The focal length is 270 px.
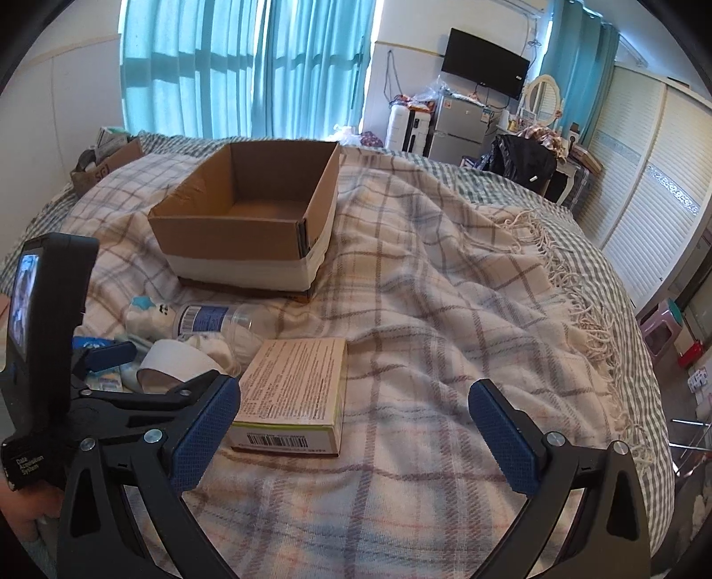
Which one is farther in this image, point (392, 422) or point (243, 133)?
point (243, 133)

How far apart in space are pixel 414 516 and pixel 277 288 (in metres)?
0.242

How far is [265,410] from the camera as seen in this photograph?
0.148 m

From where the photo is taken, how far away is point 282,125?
2088 mm

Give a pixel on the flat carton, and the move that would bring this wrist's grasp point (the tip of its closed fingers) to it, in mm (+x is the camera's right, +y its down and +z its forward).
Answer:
(298, 392), offset (-37, 22, 34)

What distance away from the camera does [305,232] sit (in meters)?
0.230

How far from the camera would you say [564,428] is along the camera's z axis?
12.7cm

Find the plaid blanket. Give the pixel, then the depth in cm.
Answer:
(445,312), 24.0 cm

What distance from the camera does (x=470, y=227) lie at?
0.397 meters

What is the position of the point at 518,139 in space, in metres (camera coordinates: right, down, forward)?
(0.869, -0.849, 1.093)

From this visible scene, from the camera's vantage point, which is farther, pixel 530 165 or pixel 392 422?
pixel 530 165

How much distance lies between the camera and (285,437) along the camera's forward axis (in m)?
0.140

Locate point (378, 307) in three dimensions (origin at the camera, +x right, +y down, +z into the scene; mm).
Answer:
(23, 9, 280)

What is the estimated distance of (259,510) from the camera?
10.8 centimetres

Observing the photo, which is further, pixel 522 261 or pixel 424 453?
pixel 522 261

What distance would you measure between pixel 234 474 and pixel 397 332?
17.3cm

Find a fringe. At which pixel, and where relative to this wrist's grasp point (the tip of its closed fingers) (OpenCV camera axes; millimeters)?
(579, 303), offset (262, -31, 115)

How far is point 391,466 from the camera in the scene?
134mm

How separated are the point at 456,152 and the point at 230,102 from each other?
171.0 centimetres

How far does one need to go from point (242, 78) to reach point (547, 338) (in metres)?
2.321
